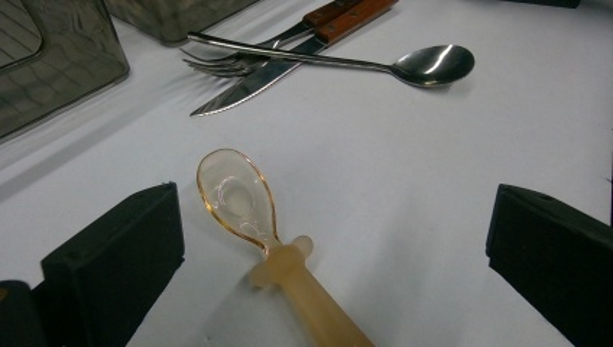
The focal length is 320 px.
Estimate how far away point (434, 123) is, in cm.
18.7
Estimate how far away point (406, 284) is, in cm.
12.8
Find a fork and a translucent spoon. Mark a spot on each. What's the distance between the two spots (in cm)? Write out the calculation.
Fork: at (318, 18), depth ~ 22.7 cm
Translucent spoon: at (233, 185), depth ~ 14.6 cm
Difference in the image plane ~ 12.6 cm
Depth difference = 22.7 - 14.6 = 8.1 cm
Distance = sqrt(difference in the image plane**2 + depth difference**2) = sqrt(12.6**2 + 8.1**2) = 15.0 cm
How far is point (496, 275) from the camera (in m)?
0.134
